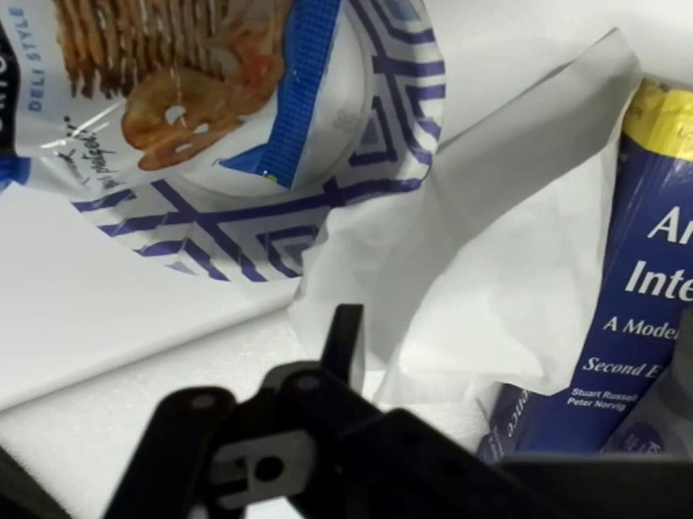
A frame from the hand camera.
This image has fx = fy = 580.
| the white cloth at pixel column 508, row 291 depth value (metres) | 0.212 |
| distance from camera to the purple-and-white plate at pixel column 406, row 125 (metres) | 0.219 |
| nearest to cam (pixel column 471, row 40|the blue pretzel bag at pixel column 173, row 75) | blue pretzel bag at pixel column 173, row 75 |
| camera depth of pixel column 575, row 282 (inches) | 8.4 |
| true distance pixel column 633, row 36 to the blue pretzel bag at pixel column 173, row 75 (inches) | 7.1 |
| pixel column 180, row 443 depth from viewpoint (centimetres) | 9.9 |
